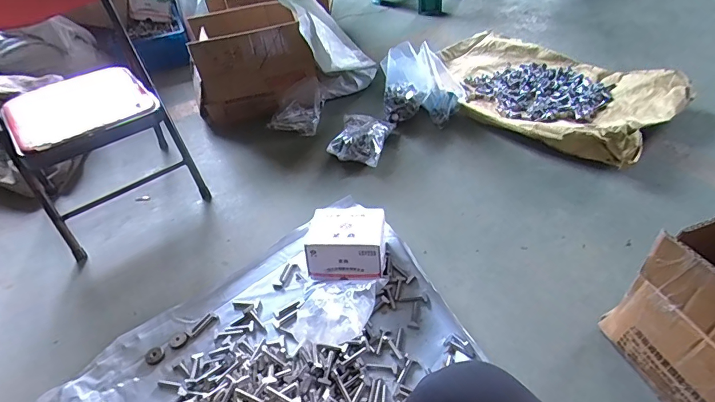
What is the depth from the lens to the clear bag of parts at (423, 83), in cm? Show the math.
Edge pixels: (384, 94), (465, 94)
True span across the line of sight: about 22.9 cm
Span in the image = 465 - 384 = 81 px
Focal length: about 420 px
Depth = focal length * true span / span in the image = 420 * 22.9 / 81 = 118.7 cm
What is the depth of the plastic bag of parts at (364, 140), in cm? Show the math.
Edge pixels: (367, 115), (344, 161)
True span across the line of sight: about 14.1 cm
Span in the image = sqrt((367 - 344)^2 + (161 - 115)^2) = 51 px
Depth = focal length * true span / span in the image = 420 * 14.1 / 51 = 116.1 cm
